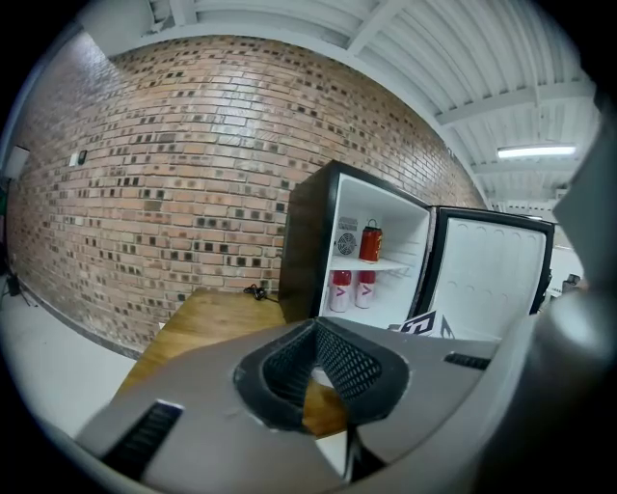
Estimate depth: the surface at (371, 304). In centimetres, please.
approx. 57.6 centimetres
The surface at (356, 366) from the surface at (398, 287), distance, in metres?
approx. 0.540 metres
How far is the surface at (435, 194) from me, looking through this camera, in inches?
approx. 46.9 inches
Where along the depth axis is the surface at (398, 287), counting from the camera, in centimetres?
approx. 49.5 centimetres
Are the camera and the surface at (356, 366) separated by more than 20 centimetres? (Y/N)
N
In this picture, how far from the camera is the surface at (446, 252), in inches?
approx. 14.1 inches
